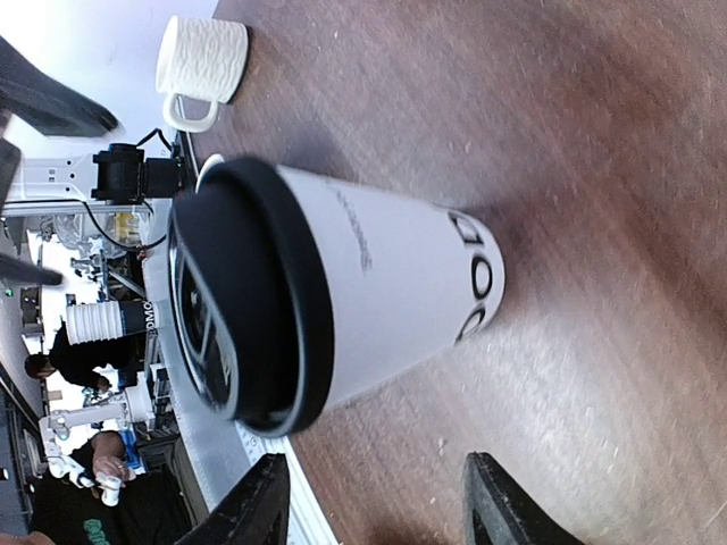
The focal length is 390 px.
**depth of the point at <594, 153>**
Approx. 130 millimetres.

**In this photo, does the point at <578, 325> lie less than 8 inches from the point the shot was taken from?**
Yes.

